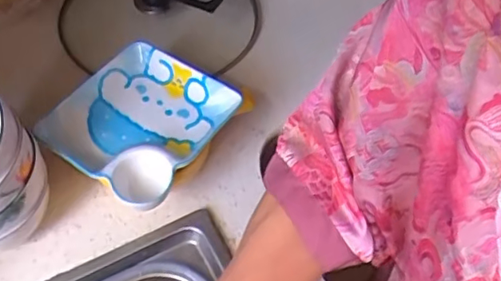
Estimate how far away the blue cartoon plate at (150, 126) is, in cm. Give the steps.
Endpoints: (183, 61), (88, 176)
Actual size ≈ 16.8 cm
Apparent size = √((183 − 88)² + (176 − 61)²) = 149 px
Focal length ≈ 550 px
Depth = focal length × actual size ÷ apparent size = 550 × 16.8 ÷ 149 = 62.0 cm
